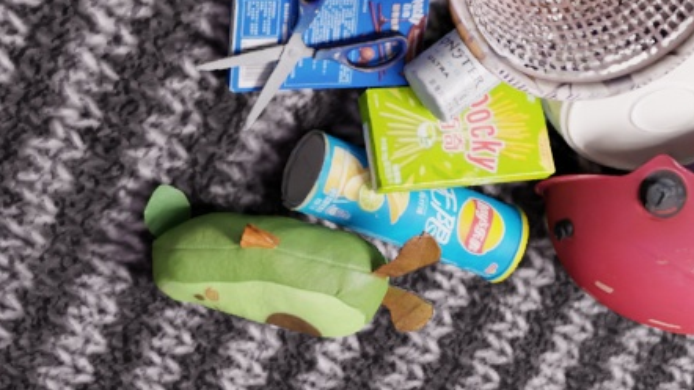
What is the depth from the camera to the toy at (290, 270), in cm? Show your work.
Edge pixels: (149, 249), (431, 306)
Real size across the line of sight ≈ 23.5 cm
Size in pixels = sqrt((431 - 149)^2 + (306 - 249)^2) = 288 px
Focal length ≈ 1440 px
Depth = focal length * real size / size in pixels = 1440 * 23.5 / 288 = 117.5 cm
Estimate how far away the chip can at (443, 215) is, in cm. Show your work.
Edge pixels: (287, 163), (524, 254)
Real size across the line of sight ≈ 21.7 cm
Size in pixels = sqrt((524 - 287)^2 + (254 - 163)^2) = 254 px
Depth = focal length * real size / size in pixels = 1440 * 21.7 / 254 = 123.0 cm
